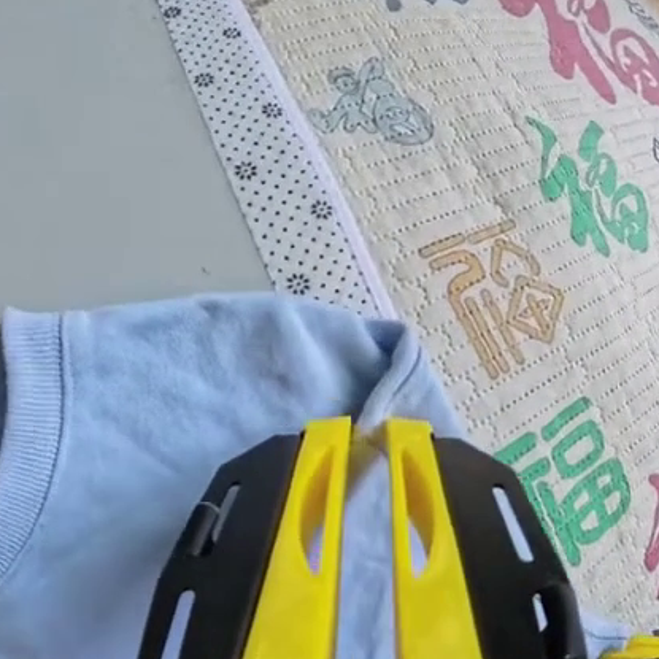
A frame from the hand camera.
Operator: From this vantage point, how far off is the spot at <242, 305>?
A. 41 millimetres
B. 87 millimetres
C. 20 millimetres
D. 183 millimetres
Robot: D
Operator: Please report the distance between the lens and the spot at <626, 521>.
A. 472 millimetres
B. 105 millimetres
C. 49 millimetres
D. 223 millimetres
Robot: D
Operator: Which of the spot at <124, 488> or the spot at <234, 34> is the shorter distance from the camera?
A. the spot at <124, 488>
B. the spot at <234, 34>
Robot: A
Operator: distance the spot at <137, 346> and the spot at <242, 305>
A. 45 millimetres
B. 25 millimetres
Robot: A
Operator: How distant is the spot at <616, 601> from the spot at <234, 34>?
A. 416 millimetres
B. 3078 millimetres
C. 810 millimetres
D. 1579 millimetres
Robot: A
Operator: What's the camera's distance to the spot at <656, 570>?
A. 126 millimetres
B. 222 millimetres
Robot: B
